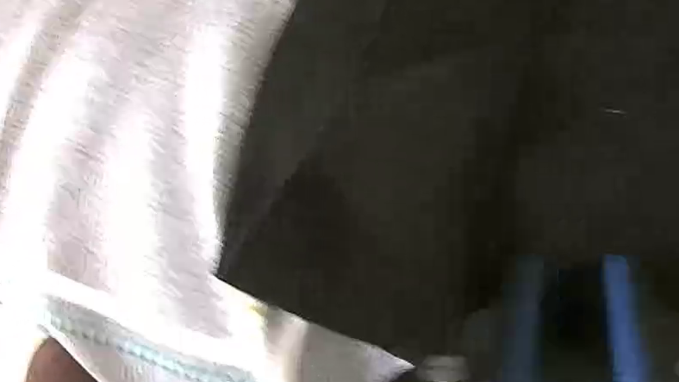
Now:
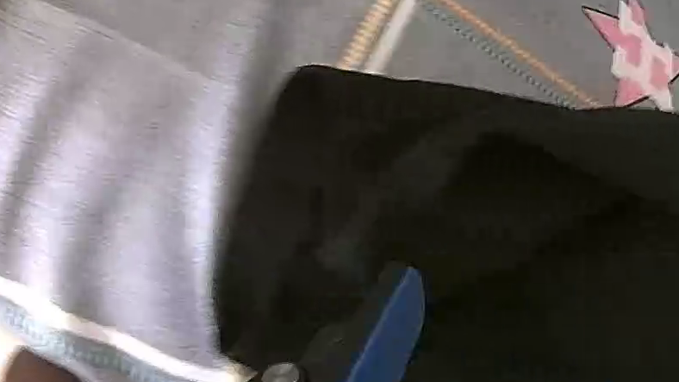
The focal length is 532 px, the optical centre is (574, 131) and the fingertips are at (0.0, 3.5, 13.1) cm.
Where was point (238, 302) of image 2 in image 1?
[246, 233]
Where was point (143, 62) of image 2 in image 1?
out of view
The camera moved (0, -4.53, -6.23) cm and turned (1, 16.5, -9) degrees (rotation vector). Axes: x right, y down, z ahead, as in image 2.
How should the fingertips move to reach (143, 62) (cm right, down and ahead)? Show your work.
In image 1: out of view, so can't triangulate
Estimated depth ≈ 14.4 cm
Right of the camera ≈ -15.6 cm
Down from the camera ≈ -2.5 cm
Offset = (right, down, depth) − fingertips = (-15.6, -2.5, 14.4) − (0.0, 3.5, 13.1) = (-15.6, -6.0, 1.3) cm
Would the fingertips close on that exact spot? no
